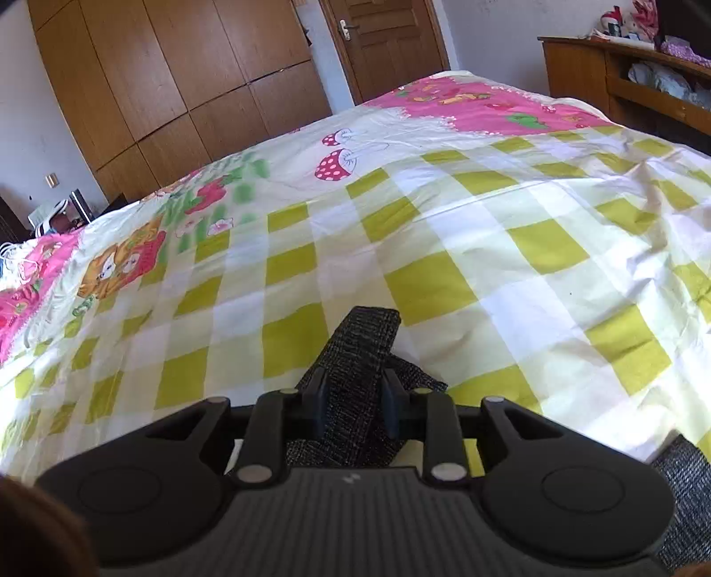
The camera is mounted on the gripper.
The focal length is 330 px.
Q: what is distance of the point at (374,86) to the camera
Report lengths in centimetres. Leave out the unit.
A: 233.1
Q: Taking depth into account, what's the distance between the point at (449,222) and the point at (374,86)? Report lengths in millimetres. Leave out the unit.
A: 2653
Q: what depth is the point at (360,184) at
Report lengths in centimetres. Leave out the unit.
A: 41.1
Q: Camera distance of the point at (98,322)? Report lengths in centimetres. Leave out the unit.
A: 39.3
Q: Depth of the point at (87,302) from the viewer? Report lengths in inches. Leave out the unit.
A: 19.0
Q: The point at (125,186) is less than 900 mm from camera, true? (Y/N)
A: N
